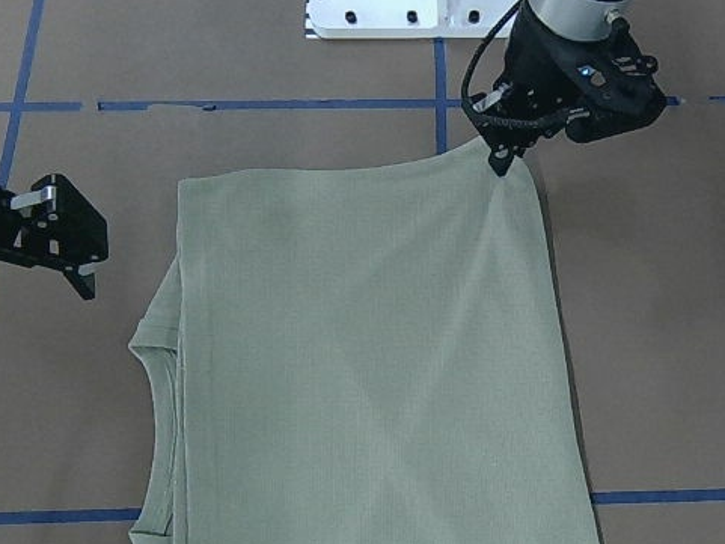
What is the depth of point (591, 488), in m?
0.835
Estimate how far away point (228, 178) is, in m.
0.931
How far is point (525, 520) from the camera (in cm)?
81.4
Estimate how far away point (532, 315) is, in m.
0.876
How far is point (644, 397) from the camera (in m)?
0.879
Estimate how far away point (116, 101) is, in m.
0.978
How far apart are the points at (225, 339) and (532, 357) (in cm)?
26.0
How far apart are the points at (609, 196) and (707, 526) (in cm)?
32.0
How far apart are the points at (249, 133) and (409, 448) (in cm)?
35.3
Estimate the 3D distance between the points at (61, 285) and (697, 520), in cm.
57.6
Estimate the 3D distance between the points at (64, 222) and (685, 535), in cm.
51.0
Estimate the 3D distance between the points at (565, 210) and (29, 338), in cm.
47.9
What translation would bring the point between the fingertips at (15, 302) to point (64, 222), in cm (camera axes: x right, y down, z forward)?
6.6, -4.1, -7.9
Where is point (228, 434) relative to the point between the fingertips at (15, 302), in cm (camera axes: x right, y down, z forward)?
9.5, 9.7, 16.0
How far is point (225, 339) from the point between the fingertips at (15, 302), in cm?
21.4
